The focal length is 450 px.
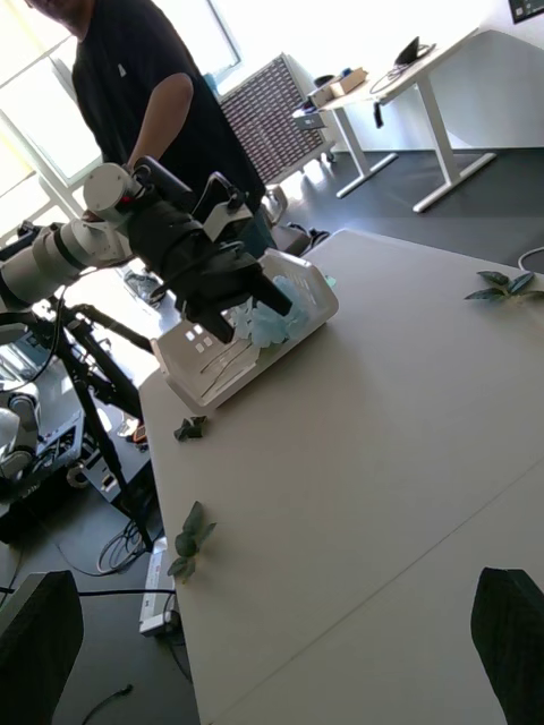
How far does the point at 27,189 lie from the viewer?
4430 millimetres

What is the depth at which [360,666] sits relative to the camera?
1.424ft

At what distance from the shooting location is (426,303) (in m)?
0.795

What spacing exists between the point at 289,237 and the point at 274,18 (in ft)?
8.858

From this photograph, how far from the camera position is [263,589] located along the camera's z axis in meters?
0.554

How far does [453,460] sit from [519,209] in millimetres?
2153

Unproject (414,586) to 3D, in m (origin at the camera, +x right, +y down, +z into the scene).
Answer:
(0.154, 0.232, 0.461)

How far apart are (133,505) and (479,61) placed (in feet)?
9.392

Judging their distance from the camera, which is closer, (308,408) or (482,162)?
(308,408)

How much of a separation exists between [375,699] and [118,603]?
164.7 centimetres

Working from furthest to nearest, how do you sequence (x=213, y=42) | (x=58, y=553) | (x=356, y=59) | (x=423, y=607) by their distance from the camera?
(x=213, y=42), (x=356, y=59), (x=58, y=553), (x=423, y=607)

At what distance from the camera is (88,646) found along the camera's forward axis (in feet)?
5.485

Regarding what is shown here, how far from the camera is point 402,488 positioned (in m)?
0.552

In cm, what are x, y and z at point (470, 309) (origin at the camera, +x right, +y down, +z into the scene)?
(33.2, -8.8, 72.1)

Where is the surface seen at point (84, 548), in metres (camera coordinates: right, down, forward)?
(-0.891, 0.906, 2.167)

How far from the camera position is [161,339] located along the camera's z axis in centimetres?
106.5

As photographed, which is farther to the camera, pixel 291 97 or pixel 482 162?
pixel 291 97

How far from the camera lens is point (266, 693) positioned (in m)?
0.462

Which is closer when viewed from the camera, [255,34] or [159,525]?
[159,525]

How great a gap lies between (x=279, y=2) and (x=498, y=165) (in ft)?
7.571

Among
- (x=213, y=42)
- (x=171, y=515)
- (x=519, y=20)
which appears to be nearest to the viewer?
(x=171, y=515)

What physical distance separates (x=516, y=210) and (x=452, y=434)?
211.7 cm

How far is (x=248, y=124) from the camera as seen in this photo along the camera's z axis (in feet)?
14.215
